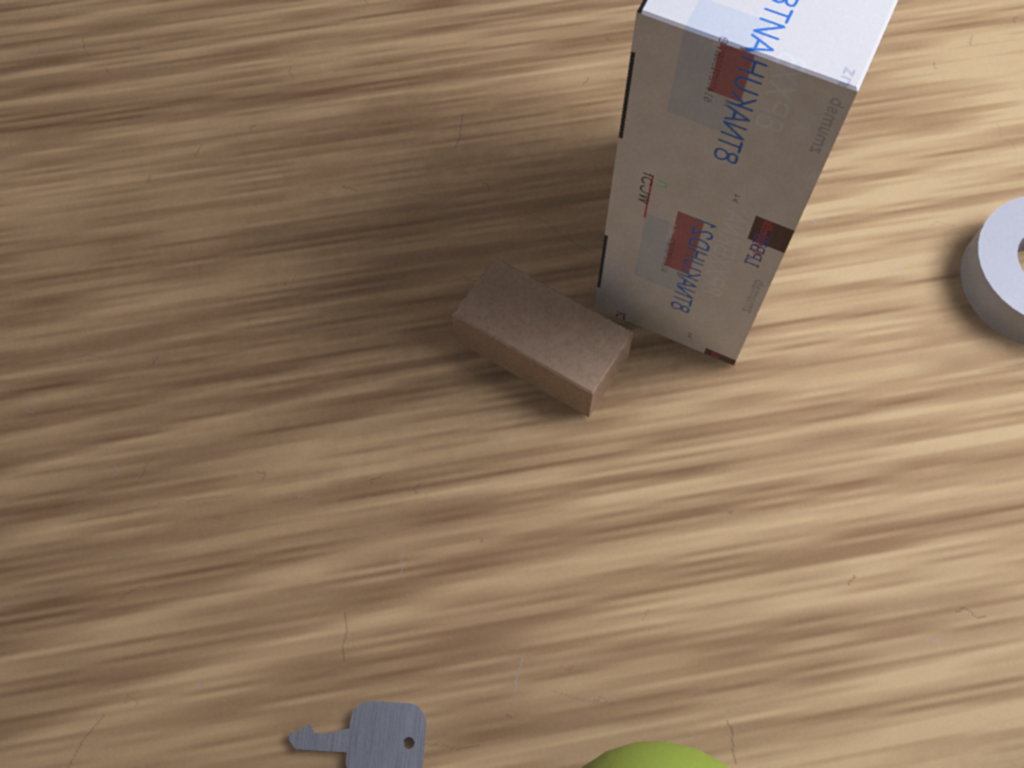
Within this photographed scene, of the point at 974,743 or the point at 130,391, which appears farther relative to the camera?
the point at 130,391

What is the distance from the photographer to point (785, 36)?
28.2 cm

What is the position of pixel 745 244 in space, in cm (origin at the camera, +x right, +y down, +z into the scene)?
(8.0, -4.8, 35.6)

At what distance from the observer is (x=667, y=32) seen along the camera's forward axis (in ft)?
0.94

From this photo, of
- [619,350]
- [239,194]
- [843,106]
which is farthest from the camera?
[239,194]

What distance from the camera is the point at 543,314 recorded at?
41.5cm

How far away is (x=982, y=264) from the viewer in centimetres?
43.0

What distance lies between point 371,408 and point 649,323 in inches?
4.77

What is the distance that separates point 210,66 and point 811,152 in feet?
1.04

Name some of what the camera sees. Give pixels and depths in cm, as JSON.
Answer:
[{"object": "key", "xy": [373, 736], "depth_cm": 37.0}]

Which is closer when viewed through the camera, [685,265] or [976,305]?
[685,265]

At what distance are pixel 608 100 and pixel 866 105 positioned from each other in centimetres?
12.2

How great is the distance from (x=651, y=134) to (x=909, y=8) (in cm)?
26.1

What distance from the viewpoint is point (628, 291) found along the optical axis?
419mm

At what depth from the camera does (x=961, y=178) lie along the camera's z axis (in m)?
0.47

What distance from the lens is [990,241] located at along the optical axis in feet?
1.43

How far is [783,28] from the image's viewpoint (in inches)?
11.13

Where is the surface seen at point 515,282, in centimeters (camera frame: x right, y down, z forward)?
(0.1, -4.1, 42.1)
